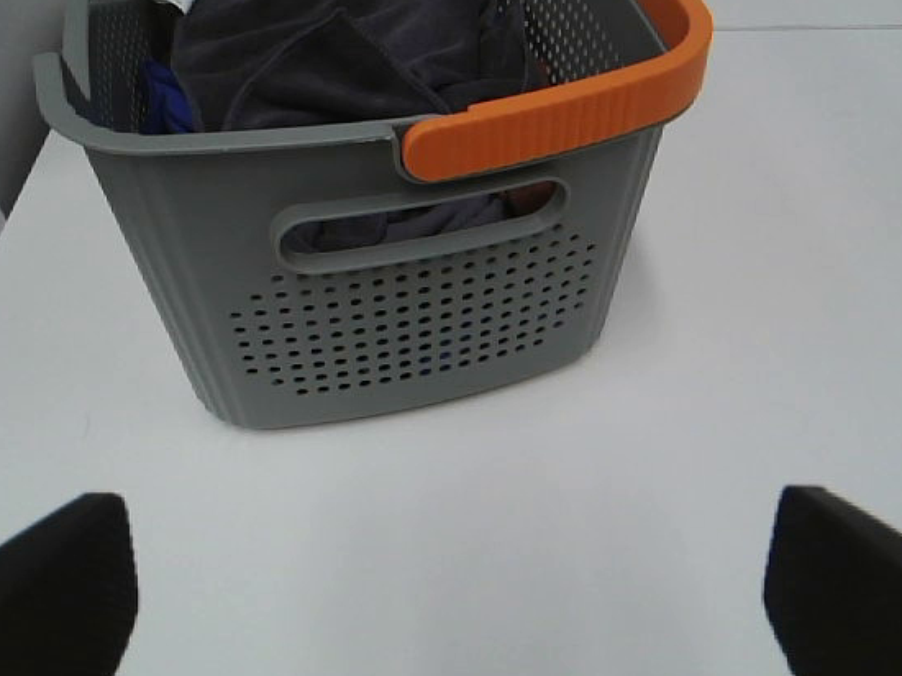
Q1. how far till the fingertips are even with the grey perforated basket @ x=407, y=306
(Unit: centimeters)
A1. ~23.9 cm

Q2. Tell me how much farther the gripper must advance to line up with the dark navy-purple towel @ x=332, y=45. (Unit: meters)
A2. ~0.401 m

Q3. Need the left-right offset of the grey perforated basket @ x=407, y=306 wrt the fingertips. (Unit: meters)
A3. 0.016 m to the left

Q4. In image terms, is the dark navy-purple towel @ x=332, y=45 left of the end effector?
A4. Yes

